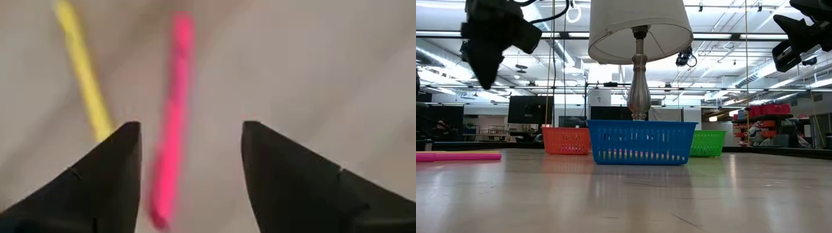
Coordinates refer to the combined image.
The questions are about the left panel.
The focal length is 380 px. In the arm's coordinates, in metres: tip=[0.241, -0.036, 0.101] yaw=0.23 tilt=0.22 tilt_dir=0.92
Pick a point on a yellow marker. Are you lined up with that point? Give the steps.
Yellow marker: at (84, 72)
Going straight down, the gripper lands at: (144, 69)
Offset right in the image: about -0.033 m
Offset up in the image: about 0.000 m
Image right, in the arm's axes = (cos(yaw), sin(yaw)) = (cos(0.23), sin(0.23)) = (0.974, 0.228)
Image up, in the arm's axes = (-sin(yaw), cos(yaw)) = (-0.228, 0.974)
Move = offset right * image right + offset up * image up = -0.033 * (0.974, 0.228) + 0.000 * (-0.228, 0.974) = (-0.032, -0.008) m
New position = tip + move = (0.241, -0.036) + (-0.032, -0.008) = (0.209, -0.044) m
Length of the move = sqrt((-0.032)^2 + (-0.008)^2) = 0.033 m
Lined up (within 0.02 m)? 0.033 >= 0.02, so no
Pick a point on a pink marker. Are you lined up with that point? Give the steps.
Pink marker: at (171, 112)
Going straight down, the gripper lands at: (144, 69)
Offset right in the image: about 0.015 m
Offset up in the image: about -0.026 m
Image right, in the arm's axes = (cos(yaw), sin(yaw)) = (cos(0.23), sin(0.23)) = (0.974, 0.228)
Image up, in the arm's axes = (-sin(yaw), cos(yaw)) = (-0.228, 0.974)
Move = offset right * image right + offset up * image up = 0.015 * (0.974, 0.228) + (-0.026) * (-0.228, 0.974) = (0.021, -0.022) m
New position = tip + move = (0.241, -0.036) + (0.021, -0.022) = (0.262, -0.058) m
Length of the move = sqrt(0.021^2 + (-0.022)^2) = 0.030 m
Lined up (within 0.02 m)? 0.030 >= 0.02, so no
